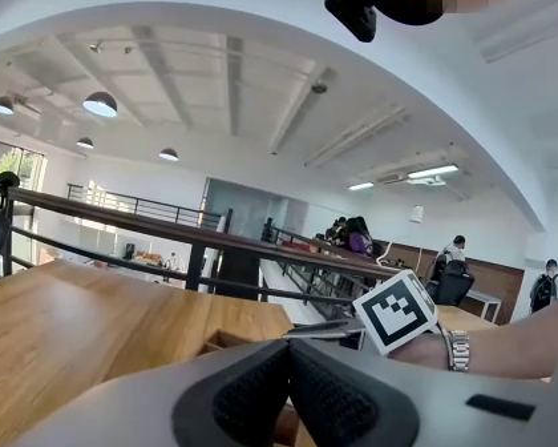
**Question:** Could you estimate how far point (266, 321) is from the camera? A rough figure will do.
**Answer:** I'd say 69 cm.

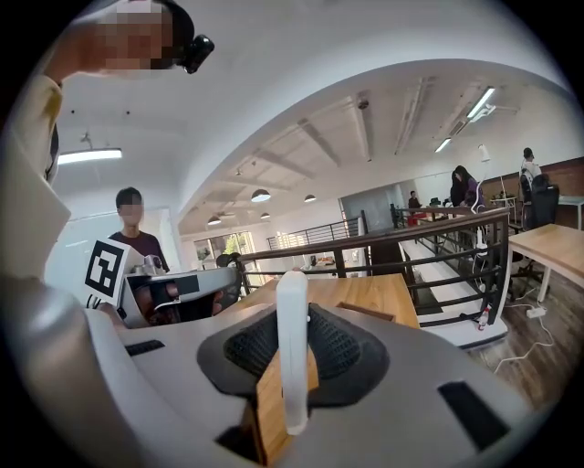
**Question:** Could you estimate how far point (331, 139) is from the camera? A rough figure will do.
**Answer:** I'd say 416 cm.

